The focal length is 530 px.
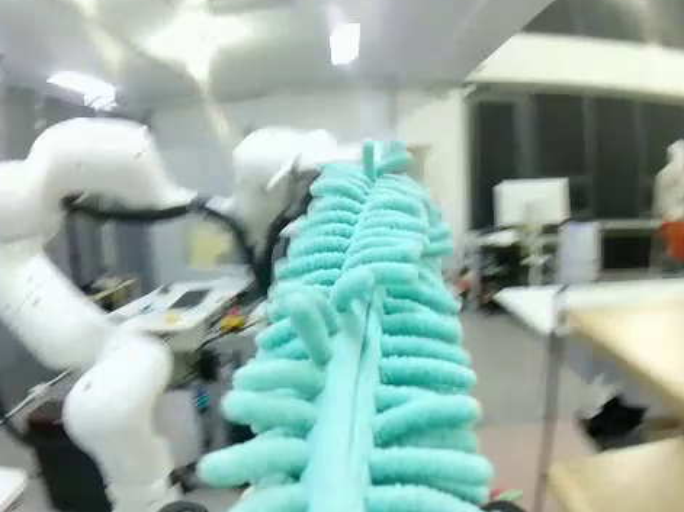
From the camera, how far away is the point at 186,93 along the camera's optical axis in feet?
16.324

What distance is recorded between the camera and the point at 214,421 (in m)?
2.240

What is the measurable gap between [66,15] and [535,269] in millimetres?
4863

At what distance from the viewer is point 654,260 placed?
255.98 inches

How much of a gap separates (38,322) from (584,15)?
6509 mm

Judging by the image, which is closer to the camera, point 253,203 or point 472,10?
point 253,203

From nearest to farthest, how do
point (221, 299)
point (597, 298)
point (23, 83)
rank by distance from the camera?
point (597, 298), point (221, 299), point (23, 83)

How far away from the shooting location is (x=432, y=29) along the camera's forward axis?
3973mm

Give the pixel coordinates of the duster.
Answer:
[352, 380]

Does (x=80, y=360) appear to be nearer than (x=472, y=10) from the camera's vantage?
Yes

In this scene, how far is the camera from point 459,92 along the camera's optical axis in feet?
20.353

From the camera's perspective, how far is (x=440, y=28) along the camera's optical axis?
155.78 inches

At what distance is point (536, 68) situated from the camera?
575.7cm

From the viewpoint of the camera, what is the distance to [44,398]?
3317 millimetres

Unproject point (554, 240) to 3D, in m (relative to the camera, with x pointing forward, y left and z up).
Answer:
(5.406, -2.321, 0.207)

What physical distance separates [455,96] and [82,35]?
14.799 feet

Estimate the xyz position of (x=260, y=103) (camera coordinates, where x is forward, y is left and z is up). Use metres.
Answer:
(5.994, 0.958, 1.826)

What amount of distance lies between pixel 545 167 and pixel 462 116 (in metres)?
1.266
